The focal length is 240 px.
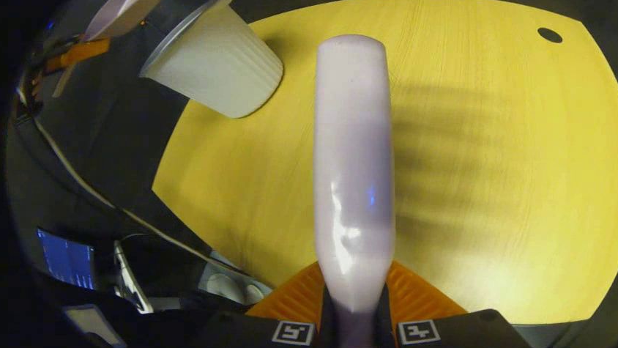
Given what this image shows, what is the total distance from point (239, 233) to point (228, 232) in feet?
0.092

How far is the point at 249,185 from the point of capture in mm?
371

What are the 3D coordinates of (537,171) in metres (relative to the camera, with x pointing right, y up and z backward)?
(0.252, 0.001, -0.168)

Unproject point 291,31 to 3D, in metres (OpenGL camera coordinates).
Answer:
(-0.056, 0.362, -0.439)

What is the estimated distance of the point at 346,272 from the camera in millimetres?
91

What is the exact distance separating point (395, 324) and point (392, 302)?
0.60 inches

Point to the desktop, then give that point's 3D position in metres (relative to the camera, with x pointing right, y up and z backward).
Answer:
(501, 193), at (0.207, -0.026, -0.190)

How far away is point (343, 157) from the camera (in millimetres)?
95

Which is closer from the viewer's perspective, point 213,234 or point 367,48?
point 367,48

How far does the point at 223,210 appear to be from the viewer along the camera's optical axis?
1.279ft

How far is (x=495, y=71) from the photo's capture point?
207mm

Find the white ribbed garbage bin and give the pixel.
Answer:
[212, 65]

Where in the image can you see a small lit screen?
(66, 258)

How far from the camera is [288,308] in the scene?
8.8cm

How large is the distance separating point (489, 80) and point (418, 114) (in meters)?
0.117

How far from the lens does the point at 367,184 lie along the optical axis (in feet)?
0.302

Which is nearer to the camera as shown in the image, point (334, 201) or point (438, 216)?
point (334, 201)

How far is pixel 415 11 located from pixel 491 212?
40.7cm

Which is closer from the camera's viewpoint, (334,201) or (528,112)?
(334,201)

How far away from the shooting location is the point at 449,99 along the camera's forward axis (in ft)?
0.794
